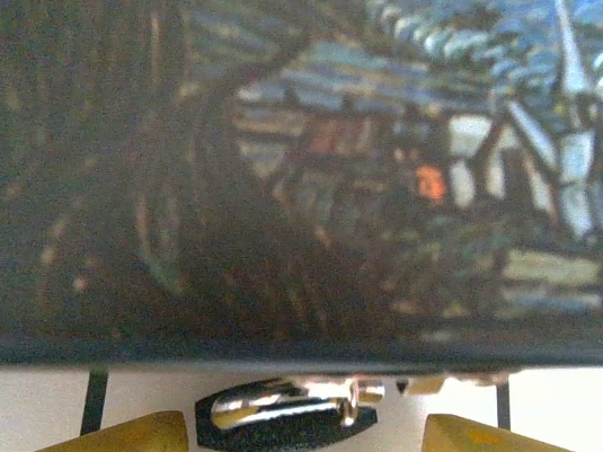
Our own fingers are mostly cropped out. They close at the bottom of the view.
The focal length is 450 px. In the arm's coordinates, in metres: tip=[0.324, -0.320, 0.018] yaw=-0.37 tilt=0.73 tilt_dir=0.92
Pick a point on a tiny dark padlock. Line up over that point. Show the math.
Tiny dark padlock: at (284, 419)
Spot straight below the gripper: (305, 435)
Gap right in the picture ≈ -0.005 m
Gap up in the picture ≈ 0.004 m
Picture right, in the arm's axes = (cos(yaw), sin(yaw)) = (cos(-0.37), sin(-0.37)) = (0.932, -0.362)
Picture up, in the arm's axes = (-sin(yaw), cos(yaw)) = (0.362, 0.932)
Move = gap right · picture right + gap up · picture up = -0.005 · (0.932, -0.362) + 0.004 · (0.362, 0.932) = (-0.003, 0.006) m
New position = tip + move = (0.324, -0.320) + (-0.003, 0.006) = (0.321, -0.314) m
Length of the move = √((-0.003)² + 0.006²) = 0.007 m
Lined up before moving (within 0.02 m)? 0.007 < 0.02, so yes
